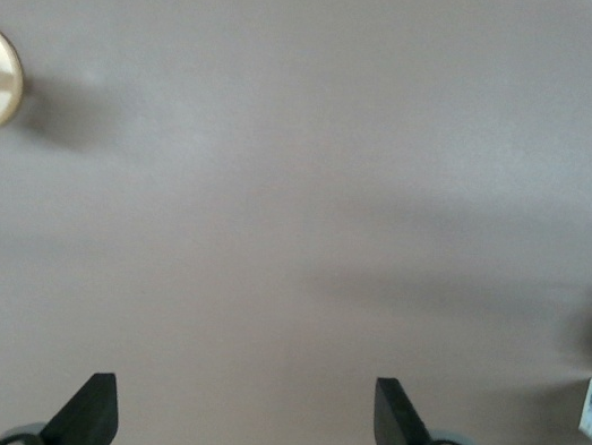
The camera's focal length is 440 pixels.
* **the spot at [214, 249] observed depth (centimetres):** 54
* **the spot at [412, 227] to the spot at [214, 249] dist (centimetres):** 24
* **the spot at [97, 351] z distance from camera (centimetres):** 55
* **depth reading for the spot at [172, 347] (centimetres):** 55
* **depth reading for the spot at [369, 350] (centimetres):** 56
